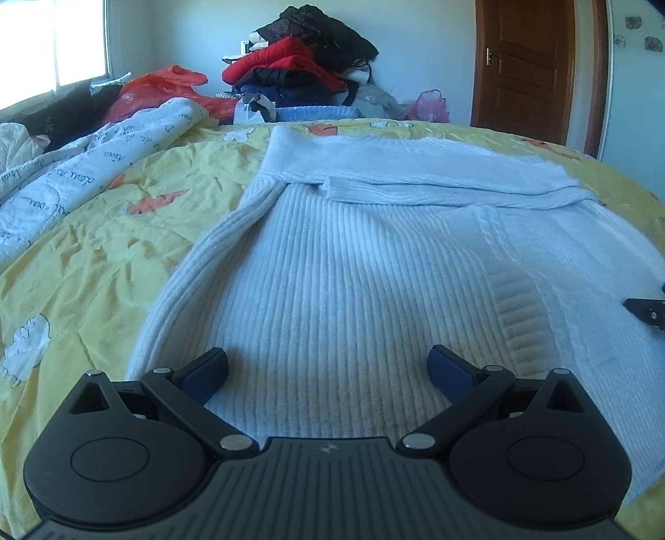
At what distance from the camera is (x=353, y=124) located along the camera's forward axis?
61.3 cm

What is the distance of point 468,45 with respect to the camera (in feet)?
5.343

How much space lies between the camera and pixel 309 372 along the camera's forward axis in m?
0.133

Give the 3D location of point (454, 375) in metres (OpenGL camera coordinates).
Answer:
(0.048, -0.038, -0.106)

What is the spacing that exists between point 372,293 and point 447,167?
22.8 cm

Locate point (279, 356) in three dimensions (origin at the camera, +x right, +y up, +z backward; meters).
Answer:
(-0.022, -0.037, -0.140)

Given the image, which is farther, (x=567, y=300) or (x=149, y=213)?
(x=149, y=213)

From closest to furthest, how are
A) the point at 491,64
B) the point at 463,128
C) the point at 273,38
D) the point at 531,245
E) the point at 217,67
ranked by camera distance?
the point at 531,245
the point at 463,128
the point at 273,38
the point at 491,64
the point at 217,67

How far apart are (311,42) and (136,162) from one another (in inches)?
62.39

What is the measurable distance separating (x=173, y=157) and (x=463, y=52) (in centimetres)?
228.5

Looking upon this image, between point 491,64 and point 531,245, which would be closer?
point 531,245

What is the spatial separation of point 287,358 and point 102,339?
0.122 m

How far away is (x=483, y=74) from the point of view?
171.2 centimetres

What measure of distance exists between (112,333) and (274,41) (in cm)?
186.7

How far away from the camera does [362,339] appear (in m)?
0.146

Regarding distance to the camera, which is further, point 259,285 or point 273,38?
point 273,38

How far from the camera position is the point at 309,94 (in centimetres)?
143.6

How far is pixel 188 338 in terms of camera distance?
0.467 feet

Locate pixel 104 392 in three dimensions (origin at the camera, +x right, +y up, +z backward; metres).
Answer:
(-0.065, -0.034, -0.069)

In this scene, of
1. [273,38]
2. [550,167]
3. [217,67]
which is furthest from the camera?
[217,67]

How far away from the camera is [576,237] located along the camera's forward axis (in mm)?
223

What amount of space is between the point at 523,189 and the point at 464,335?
24.2cm

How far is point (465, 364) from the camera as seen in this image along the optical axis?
0.344 ft
